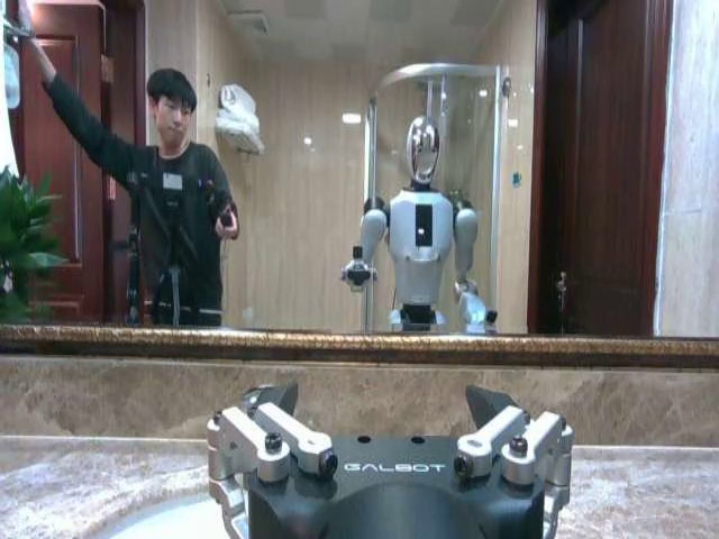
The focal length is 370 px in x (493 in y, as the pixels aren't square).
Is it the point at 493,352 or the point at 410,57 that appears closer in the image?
the point at 493,352

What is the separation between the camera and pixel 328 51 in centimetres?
282.3

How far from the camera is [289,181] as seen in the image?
9.869ft

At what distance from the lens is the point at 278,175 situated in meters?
2.999

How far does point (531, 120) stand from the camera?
85.86 inches

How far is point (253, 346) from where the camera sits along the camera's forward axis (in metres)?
0.817

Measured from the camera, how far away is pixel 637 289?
1380 millimetres

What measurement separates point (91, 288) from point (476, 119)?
2.538m

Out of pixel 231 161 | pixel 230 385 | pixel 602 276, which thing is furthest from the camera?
pixel 231 161

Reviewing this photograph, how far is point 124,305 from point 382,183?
1870mm

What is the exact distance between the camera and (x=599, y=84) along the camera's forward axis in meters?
1.689

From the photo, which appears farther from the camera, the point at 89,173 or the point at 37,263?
the point at 89,173

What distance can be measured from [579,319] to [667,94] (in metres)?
0.763

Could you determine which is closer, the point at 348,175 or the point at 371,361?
the point at 371,361

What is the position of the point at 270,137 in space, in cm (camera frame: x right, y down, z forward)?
(-77.8, -83.0, 297.7)

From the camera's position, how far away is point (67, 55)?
1.729 metres

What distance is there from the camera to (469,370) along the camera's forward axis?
0.804m

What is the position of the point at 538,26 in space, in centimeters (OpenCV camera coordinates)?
(95.3, -102.5, 202.1)

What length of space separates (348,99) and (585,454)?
104.96 inches

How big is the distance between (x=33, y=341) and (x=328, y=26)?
236.2 cm

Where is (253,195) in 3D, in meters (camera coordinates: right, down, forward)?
(-0.915, -0.475, 2.978)

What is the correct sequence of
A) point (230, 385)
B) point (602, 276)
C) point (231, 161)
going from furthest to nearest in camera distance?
point (231, 161) > point (602, 276) > point (230, 385)

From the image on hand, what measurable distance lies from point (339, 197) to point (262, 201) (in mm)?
631
